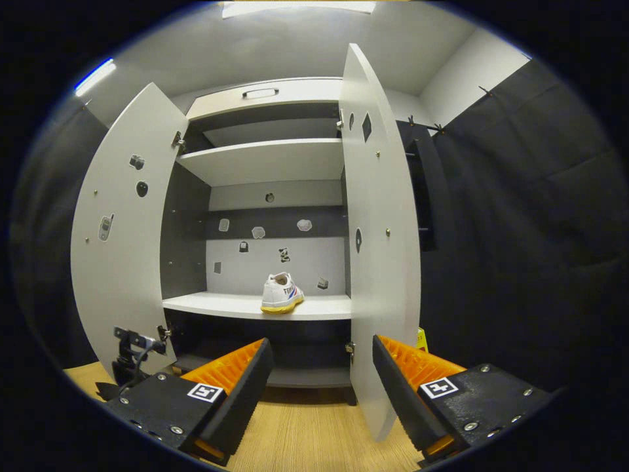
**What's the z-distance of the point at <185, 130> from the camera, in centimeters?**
49.2 centimeters from the camera.

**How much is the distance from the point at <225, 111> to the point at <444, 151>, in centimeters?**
roughly 110.4 centimeters

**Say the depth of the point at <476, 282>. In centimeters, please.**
About 71.9 centimeters from the camera.

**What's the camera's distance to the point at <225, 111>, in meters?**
Roughly 0.494 meters from the viewpoint.

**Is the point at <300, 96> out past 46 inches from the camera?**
Nope

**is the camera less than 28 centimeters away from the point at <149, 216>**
Nope

